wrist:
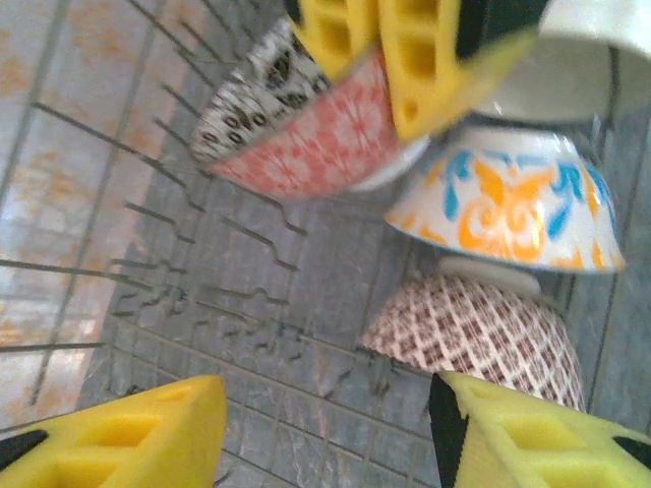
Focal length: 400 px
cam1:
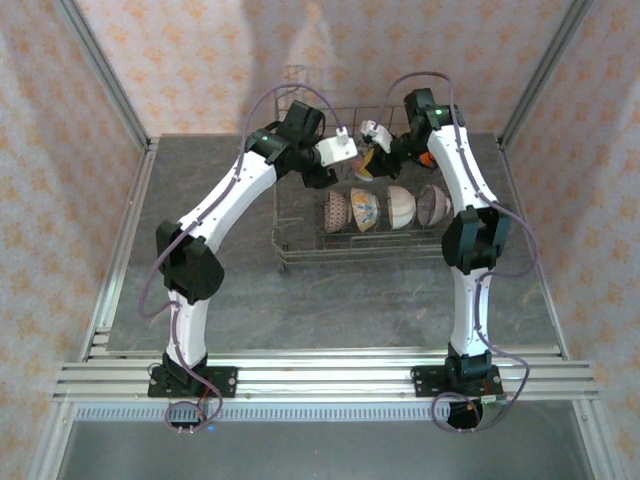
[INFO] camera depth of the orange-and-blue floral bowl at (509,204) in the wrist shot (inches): 6.8
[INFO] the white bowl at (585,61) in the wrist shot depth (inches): 8.7
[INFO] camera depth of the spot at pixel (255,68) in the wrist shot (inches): 7.6
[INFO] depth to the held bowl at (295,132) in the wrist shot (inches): 4.3
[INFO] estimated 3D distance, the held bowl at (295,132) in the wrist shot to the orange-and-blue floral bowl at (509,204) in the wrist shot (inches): 4.3
